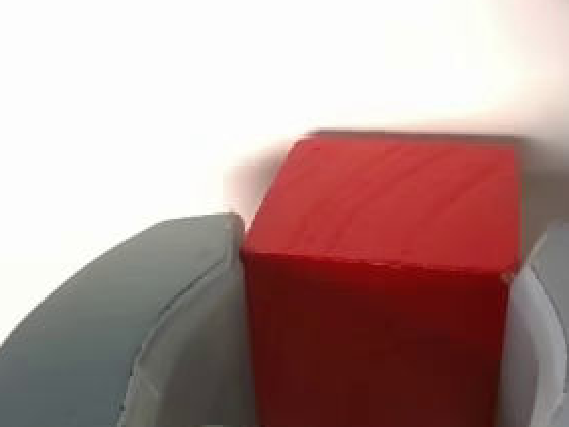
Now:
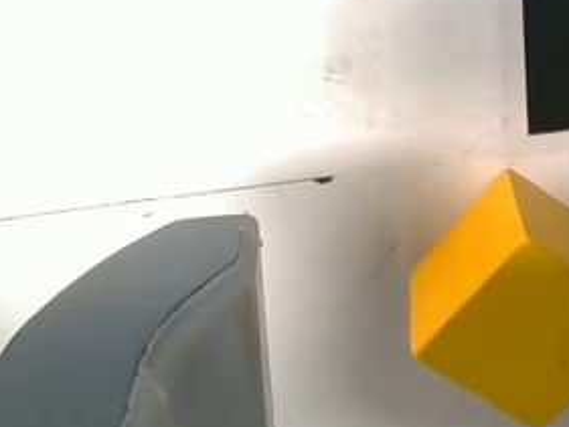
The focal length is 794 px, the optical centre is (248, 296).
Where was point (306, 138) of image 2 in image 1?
out of view
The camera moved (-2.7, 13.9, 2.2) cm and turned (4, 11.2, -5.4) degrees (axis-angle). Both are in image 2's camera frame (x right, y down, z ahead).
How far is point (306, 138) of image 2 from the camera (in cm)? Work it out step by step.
Match in image 1: out of view, so can't triangulate
Depth ≈ 20.5 cm
